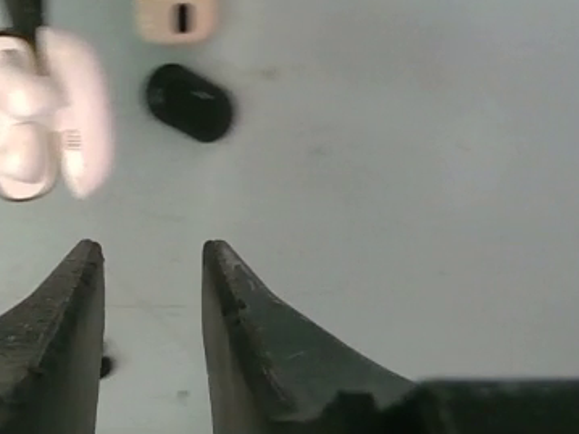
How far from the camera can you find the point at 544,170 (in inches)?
25.26

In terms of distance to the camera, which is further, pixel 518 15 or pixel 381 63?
pixel 518 15

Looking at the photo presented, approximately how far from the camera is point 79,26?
16.14 inches

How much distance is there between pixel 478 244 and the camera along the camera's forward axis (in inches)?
24.48

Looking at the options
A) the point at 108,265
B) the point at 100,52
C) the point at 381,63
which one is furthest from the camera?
the point at 381,63

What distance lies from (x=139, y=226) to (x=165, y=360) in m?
0.101

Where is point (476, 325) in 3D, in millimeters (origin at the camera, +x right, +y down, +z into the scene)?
(155, 91, 642)

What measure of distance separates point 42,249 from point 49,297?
1.136 ft

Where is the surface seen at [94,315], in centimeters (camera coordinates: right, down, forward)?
(-3.5, 1.8, 12.2)

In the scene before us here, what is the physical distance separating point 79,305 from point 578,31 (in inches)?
24.08

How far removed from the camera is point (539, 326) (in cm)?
68.2

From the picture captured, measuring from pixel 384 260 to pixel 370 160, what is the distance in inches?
3.26

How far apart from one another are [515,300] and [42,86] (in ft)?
1.788

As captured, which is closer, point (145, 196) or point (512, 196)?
point (145, 196)

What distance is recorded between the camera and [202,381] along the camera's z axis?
0.514 metres

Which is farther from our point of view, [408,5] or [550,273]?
[550,273]

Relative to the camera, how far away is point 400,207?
57.2 cm

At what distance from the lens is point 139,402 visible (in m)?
0.491

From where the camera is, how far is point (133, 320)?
1.554ft

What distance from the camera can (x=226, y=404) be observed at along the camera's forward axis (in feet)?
0.335

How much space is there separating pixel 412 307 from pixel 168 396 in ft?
0.707

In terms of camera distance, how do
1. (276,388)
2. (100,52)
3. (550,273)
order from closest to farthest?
1. (276,388)
2. (100,52)
3. (550,273)

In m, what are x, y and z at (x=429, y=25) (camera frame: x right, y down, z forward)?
(0.104, -0.146, 0.547)
